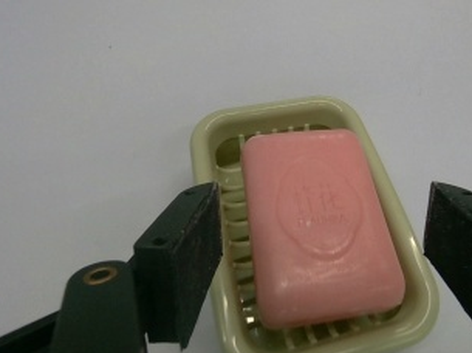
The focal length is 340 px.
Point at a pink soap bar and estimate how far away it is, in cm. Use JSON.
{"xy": [327, 270], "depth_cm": 11.5}
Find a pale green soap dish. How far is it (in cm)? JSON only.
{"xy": [335, 344], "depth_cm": 11.8}
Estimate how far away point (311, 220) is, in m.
0.124
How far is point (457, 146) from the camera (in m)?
0.201
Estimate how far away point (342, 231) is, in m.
0.122
